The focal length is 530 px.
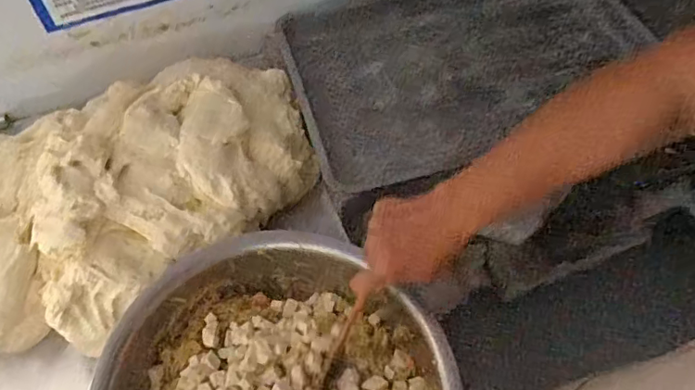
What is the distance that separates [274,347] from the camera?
60.2cm

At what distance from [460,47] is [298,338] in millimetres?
609

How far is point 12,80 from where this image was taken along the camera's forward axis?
0.86m

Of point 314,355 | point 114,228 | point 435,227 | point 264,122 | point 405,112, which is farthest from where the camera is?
point 405,112

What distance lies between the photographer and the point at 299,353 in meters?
0.60

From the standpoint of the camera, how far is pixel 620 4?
914 millimetres

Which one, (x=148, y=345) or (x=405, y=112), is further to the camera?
(x=405, y=112)

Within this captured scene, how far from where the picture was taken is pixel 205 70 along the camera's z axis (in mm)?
819

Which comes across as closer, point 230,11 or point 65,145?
point 65,145

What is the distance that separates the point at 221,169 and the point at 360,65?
34.1 cm

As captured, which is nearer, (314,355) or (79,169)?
(314,355)

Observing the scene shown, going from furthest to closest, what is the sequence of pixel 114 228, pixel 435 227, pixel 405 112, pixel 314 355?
pixel 405 112, pixel 114 228, pixel 314 355, pixel 435 227

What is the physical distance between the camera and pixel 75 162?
675mm

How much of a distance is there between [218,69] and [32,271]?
0.40 metres

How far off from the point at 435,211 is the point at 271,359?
256 mm

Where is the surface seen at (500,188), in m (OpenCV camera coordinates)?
(0.135, -0.005, 0.484)

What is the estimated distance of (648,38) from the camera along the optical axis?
915mm

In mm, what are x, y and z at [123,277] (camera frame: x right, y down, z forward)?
(-292, 108, 661)

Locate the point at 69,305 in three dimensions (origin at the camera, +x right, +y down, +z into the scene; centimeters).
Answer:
(-35.9, 14.2, 64.5)

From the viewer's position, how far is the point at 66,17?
82.3 centimetres

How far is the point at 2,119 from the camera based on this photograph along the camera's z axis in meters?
0.90

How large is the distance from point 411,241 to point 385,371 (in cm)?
17.9

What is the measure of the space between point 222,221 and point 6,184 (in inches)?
12.15
